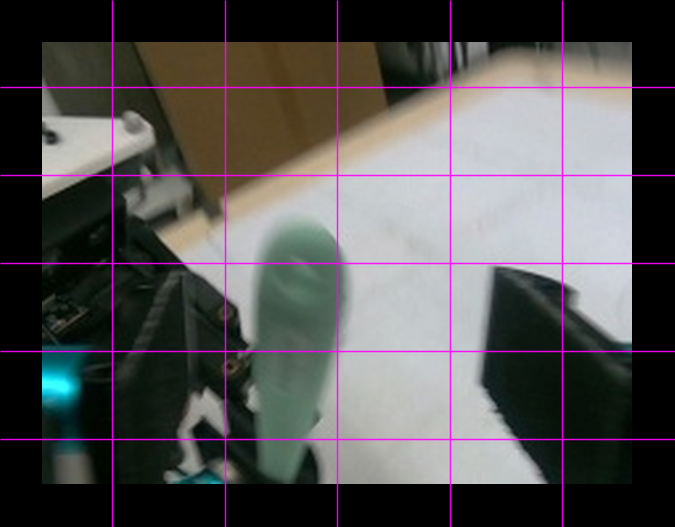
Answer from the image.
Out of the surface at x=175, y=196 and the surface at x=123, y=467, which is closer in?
surface at x=123, y=467

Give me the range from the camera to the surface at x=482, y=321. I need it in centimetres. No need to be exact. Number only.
38

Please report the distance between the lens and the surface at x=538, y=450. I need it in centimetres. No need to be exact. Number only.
10

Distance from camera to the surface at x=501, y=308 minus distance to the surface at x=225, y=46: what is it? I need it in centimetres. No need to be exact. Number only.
-172

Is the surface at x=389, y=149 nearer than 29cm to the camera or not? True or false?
false

